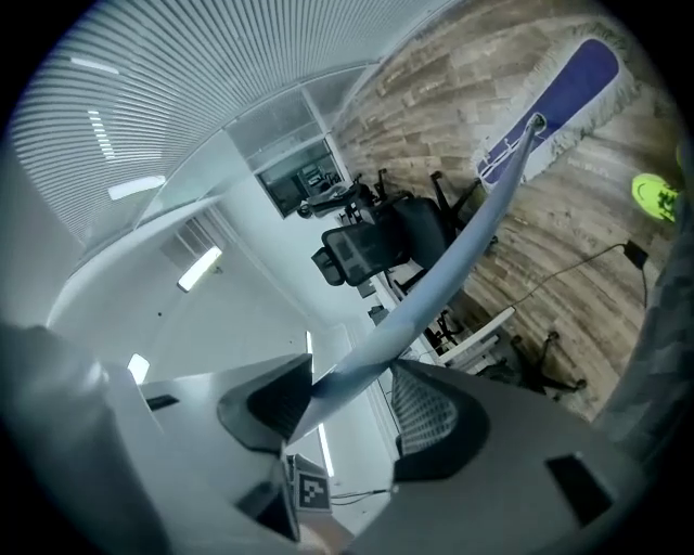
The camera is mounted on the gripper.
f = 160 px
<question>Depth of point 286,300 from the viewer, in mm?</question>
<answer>I'd estimate 4885 millimetres.</answer>
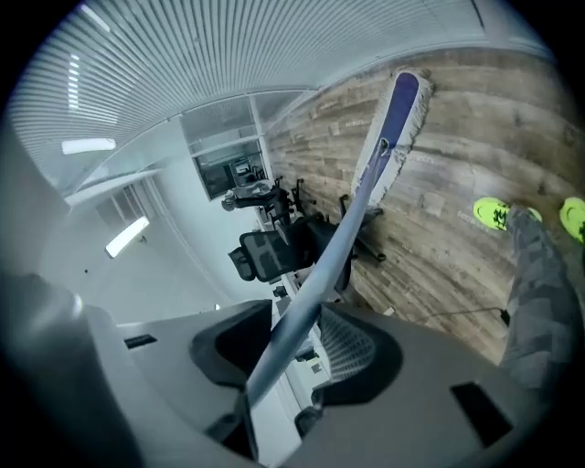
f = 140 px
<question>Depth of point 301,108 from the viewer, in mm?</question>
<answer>I'd estimate 1283 millimetres.</answer>
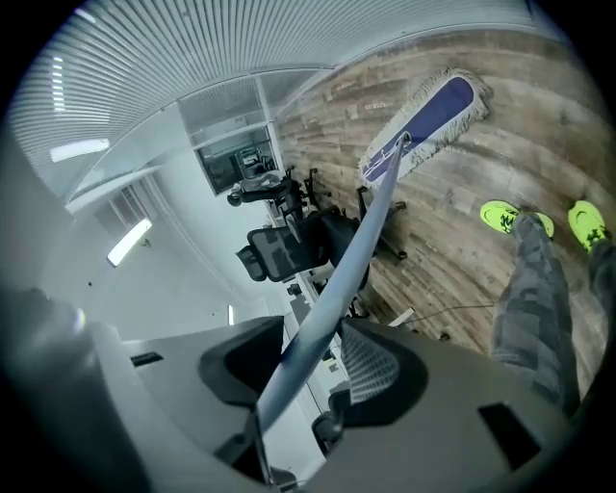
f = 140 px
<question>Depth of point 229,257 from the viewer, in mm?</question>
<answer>I'd estimate 4066 millimetres.</answer>
